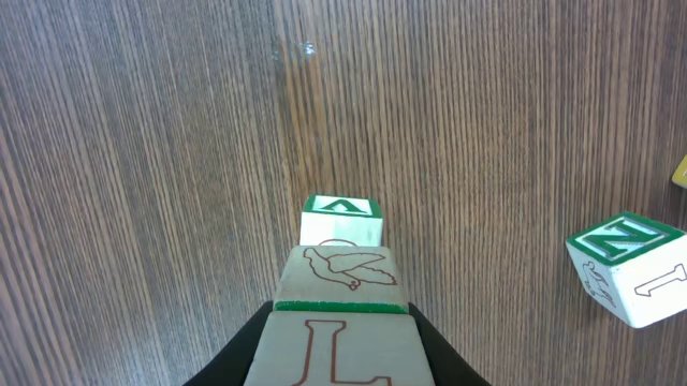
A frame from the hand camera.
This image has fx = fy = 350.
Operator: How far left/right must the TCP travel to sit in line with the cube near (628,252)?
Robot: Right 11.1 cm.
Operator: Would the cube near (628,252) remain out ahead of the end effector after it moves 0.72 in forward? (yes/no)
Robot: Yes.
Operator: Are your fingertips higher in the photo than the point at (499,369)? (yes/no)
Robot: Yes.
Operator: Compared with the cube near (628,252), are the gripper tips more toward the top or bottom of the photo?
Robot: Bottom.
